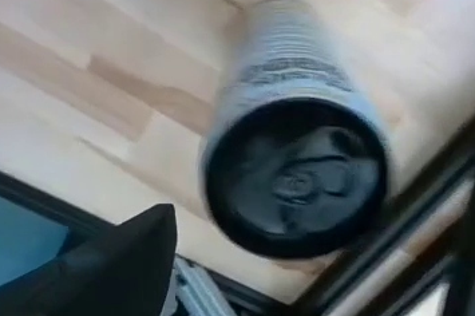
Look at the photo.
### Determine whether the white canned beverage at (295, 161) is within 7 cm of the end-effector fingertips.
Yes

